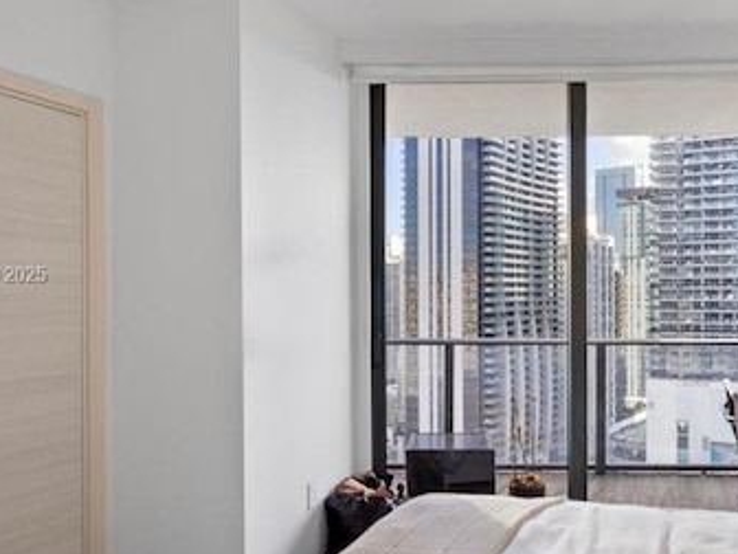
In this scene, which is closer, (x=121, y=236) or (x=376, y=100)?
(x=121, y=236)

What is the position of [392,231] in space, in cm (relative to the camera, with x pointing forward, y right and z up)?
(404, 14, 25)

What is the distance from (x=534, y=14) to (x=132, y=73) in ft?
5.68

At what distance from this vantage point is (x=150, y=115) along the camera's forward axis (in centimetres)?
312

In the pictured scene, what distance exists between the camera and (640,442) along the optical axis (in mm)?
4023

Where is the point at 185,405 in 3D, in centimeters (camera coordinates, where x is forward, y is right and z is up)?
(305, -71, -51)

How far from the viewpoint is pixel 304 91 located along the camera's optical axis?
342 centimetres

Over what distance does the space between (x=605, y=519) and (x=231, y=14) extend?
228 centimetres

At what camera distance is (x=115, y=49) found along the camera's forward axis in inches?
126

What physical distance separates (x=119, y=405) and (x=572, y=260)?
2.24 meters

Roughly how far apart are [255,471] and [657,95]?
2.72 metres

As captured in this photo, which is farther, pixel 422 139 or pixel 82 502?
pixel 422 139

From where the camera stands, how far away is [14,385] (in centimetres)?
285

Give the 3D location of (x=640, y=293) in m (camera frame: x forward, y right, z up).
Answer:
(3.88, 1.50, -0.09)

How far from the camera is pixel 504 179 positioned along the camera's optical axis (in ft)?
13.0

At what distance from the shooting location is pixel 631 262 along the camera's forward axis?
3844 millimetres

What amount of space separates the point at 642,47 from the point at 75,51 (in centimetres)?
250

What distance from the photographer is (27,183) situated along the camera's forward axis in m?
2.89

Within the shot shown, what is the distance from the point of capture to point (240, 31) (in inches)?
115

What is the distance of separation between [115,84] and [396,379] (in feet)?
6.63

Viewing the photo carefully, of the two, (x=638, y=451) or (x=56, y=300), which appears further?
(x=638, y=451)
